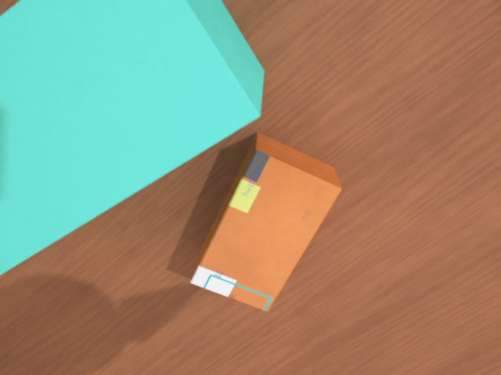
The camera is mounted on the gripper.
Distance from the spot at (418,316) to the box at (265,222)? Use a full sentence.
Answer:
Taking depth into account, the box at (265,222) and the spot at (418,316) are 13.9 cm apart.
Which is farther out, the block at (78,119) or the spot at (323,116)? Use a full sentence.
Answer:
In terms of distance to the camera, between the block at (78,119) and the spot at (323,116) the larger belongs to the spot at (323,116).
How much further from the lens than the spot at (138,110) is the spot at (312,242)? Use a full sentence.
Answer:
Subtracting the depth of the spot at (138,110) from that of the spot at (312,242) gives 12.5 cm.
